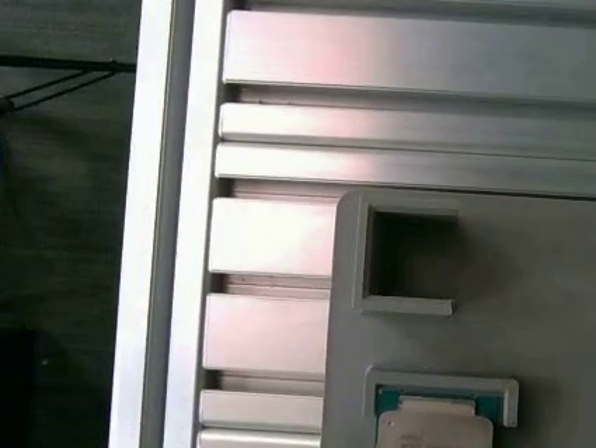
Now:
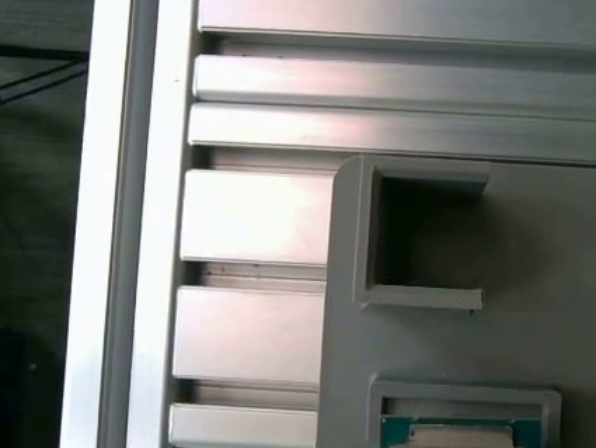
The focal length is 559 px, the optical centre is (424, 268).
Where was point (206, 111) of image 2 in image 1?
[230, 149]
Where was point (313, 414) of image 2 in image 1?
[319, 399]
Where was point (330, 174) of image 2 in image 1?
[333, 202]
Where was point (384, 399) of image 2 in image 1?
[377, 386]
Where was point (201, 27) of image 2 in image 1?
[225, 79]
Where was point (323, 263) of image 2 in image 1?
[328, 275]
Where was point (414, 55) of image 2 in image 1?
[402, 103]
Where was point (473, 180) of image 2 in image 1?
[447, 214]
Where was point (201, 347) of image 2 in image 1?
[226, 344]
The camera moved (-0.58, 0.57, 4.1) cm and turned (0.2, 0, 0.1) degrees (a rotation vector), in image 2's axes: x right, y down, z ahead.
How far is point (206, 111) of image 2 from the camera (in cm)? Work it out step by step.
Match in image 1: (230, 149)
Lens distortion: small
Without the rotation = (230, 149) rotated by (-0.2, 0, -0.1) degrees = (230, 151)
Shift in y = 151 - 111 = 40 px
Pixels from centre = 151 - 268 = -117 px
Depth = (focal length * move down - pixels from centre * move ahead) / shift = (559 * 0.57 - (-117) * 4.1) / 40 = (318.63 - (-479.7)) / 40 = 798.33 / 40 = 20.0 cm
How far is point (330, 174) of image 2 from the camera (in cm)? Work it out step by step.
Match in image 1: (333, 202)
Lens distortion: small
Without the rotation = (333, 202) rotated by (-0.2, 0, -0.1) degrees = (333, 204)
Shift in y = 204 - 174 = 30 px
Pixels from centre = 204 - 268 = -64 px
Depth = (focal length * move down - pixels from centre * move ahead) / shift = (559 * 0.57 - (-64) * 4.1) / 30 = (318.63 - (-262.4)) / 30 = 581.03 / 30 = 19.4 cm
